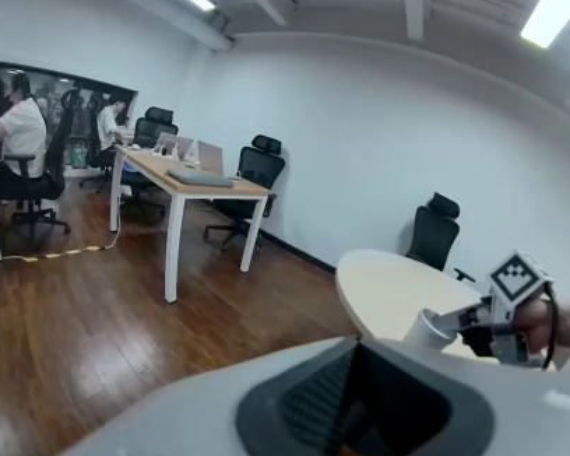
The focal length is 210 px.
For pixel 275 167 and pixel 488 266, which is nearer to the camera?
pixel 488 266

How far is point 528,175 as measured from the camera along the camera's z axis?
1018mm

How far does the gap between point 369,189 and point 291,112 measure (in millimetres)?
1219

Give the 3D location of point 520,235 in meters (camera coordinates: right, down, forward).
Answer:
(2.026, 0.056, 1.114)

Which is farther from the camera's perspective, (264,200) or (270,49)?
(270,49)

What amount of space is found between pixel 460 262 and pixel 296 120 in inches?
86.33

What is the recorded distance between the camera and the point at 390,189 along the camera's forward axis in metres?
1.74

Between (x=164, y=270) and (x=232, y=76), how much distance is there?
2.56m

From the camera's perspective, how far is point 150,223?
204.0 centimetres

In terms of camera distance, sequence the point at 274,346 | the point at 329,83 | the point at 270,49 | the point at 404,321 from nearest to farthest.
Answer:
the point at 404,321 → the point at 274,346 → the point at 329,83 → the point at 270,49

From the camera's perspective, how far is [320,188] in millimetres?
2107

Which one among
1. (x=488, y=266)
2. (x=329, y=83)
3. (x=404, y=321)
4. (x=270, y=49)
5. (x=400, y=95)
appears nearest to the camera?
(x=404, y=321)

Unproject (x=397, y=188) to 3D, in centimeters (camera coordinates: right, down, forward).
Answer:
(100.0, -37.5, 170.1)

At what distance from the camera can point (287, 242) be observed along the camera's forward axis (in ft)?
7.89

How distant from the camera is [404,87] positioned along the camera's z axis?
1.54m

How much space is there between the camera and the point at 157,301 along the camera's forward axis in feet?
3.92

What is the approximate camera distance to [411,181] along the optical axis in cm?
162.5

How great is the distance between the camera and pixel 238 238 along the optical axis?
7.738 ft

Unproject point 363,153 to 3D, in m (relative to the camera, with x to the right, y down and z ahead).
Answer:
(0.718, -0.721, 1.831)

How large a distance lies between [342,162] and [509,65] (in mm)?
1844

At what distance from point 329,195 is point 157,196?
2117 millimetres

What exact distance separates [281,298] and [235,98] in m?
2.50

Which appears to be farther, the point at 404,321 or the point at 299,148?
the point at 299,148
